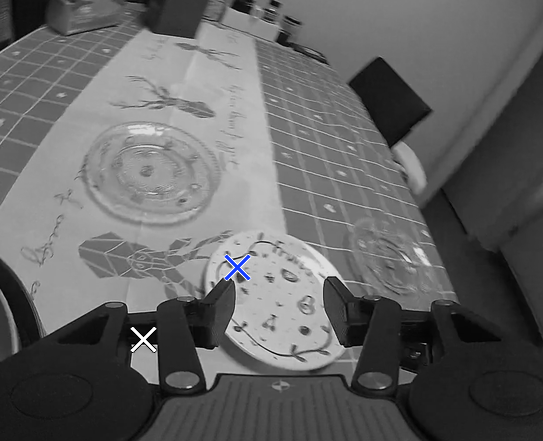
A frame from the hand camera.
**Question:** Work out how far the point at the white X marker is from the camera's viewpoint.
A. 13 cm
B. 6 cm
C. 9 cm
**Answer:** C

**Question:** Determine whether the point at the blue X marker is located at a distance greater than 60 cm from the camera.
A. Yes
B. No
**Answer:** B

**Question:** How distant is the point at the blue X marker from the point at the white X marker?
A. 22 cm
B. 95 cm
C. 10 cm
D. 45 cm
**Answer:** A

